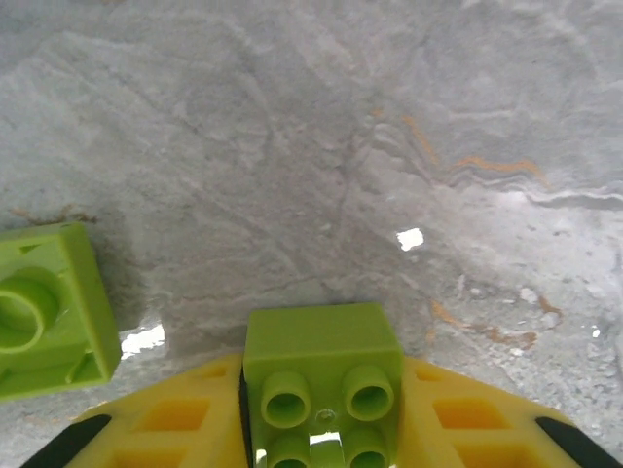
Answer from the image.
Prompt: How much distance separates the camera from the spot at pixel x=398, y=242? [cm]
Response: Around 9.1 cm.

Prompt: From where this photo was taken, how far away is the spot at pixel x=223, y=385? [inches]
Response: Depth: 2.9 in.

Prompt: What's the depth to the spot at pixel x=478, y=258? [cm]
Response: Somewhere near 9.6 cm.

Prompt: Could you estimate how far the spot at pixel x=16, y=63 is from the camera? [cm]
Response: That's 6.9 cm.

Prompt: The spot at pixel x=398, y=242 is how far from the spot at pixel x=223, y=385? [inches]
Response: 2.0 in or so.

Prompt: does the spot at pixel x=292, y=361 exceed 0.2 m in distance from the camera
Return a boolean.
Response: false

